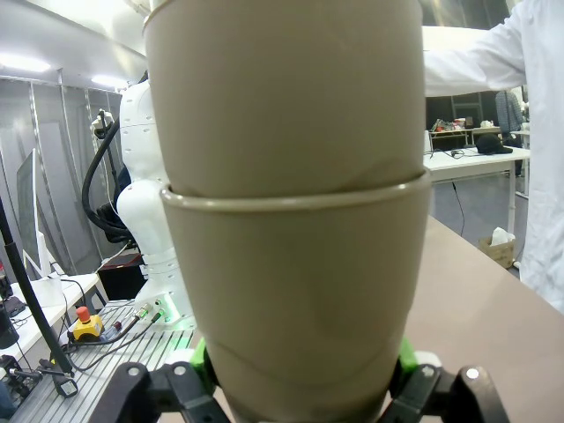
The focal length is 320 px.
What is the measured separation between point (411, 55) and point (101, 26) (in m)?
3.47

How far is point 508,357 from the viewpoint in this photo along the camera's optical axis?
31.1cm

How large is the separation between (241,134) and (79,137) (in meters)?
4.72

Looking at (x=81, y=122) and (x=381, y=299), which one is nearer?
(x=381, y=299)

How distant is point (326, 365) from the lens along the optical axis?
0.08 meters

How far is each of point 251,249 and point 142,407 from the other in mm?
66

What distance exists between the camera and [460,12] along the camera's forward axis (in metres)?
4.73

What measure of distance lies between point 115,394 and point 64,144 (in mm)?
4388

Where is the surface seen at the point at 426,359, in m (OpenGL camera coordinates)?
(0.050, -0.048, -0.095)

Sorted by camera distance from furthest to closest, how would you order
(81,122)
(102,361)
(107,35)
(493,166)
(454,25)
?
(454,25) → (81,122) → (107,35) → (493,166) → (102,361)

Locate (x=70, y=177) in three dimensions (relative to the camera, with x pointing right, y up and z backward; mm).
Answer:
(-2781, 595, -3443)

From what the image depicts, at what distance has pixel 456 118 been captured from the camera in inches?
207.08

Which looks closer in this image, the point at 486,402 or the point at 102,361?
the point at 486,402

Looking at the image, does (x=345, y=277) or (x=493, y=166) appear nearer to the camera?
(x=345, y=277)

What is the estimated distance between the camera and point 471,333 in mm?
380

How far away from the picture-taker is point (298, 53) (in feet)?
0.17

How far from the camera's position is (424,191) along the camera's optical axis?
0.07m

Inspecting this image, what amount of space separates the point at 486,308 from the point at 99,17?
11.281ft

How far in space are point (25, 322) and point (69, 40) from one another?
3176 millimetres

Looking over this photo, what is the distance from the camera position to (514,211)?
217.0 cm

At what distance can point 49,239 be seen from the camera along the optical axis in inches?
116.16

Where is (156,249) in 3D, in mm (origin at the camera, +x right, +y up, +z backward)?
(-330, -71, -780)

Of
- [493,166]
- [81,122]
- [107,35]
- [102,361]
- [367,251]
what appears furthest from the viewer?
[81,122]
